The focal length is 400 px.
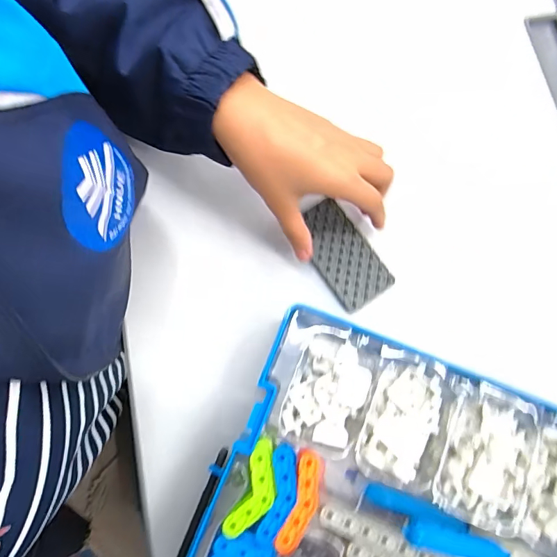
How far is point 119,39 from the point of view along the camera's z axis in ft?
0.865

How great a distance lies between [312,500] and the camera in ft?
0.862

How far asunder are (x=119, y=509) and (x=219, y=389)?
0.216 meters

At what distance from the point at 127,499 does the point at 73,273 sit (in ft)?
1.093

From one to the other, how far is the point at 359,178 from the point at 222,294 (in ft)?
0.512

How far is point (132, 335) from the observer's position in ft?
1.158

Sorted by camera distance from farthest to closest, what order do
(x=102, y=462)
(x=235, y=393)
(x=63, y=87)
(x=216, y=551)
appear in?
(x=102, y=462) → (x=235, y=393) → (x=216, y=551) → (x=63, y=87)

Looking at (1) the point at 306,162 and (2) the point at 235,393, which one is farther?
(2) the point at 235,393

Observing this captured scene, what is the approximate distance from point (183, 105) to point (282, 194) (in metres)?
0.088

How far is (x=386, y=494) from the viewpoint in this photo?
0.285 meters

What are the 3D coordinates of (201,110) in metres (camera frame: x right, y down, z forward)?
(-0.049, -0.106, 0.253)

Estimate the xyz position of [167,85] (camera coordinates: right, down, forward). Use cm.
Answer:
(-7.1, -12.3, 25.5)

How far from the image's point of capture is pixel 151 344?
0.354 metres

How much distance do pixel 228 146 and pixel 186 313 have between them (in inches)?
6.21

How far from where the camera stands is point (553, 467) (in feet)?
0.900

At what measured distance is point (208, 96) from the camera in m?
0.246

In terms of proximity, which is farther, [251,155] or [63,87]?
[251,155]

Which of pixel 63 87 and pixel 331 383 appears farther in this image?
pixel 331 383

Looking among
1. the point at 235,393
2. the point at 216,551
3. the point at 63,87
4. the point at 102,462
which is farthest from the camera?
the point at 102,462

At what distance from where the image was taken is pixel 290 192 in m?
0.287

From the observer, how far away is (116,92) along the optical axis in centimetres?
27.7

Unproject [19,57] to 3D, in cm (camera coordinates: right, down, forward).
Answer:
(-10.8, -9.2, 16.6)

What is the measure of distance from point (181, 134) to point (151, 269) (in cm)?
12.9
